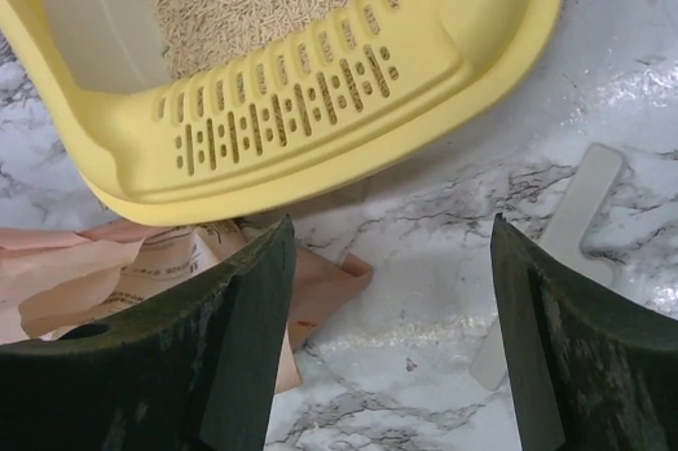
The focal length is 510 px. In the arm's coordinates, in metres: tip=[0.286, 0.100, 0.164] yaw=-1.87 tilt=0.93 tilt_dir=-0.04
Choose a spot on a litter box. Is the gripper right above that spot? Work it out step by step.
Litter box: pixel (302, 118)
Where the gripper would land: (489, 203)
Gap right in the image ~ -0.066 m
Gap up in the image ~ 0.044 m
Image right, in the arm's axes = (cos(yaw), sin(yaw)) = (cos(-1.87), sin(-1.87)) = (-0.295, -0.956)
Image up, in the arm's axes = (-sin(yaw), cos(yaw)) = (0.956, -0.295)
Move = gap right * image right + gap up * image up = -0.066 * (-0.295, -0.956) + 0.044 * (0.956, -0.295) = (0.062, 0.050) m
Goal = tip + move = (0.286, 0.100) + (0.062, 0.050) = (0.348, 0.150) m
Distance to move = sqrt(0.062**2 + 0.050**2) = 0.080 m
Lined up (within 0.02 m)? 0.080 >= 0.02, so no
